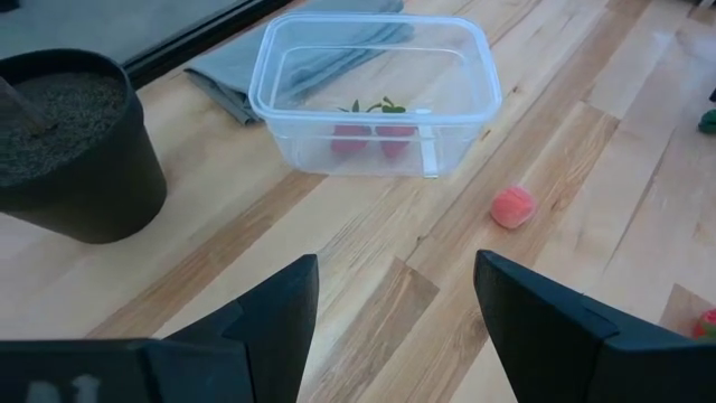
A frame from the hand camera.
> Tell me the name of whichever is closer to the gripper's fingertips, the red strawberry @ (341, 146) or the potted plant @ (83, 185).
red strawberry
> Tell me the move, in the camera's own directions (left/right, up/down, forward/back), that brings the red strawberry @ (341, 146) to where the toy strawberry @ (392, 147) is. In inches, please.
1.5 right, 0.0 down, 0.0 back
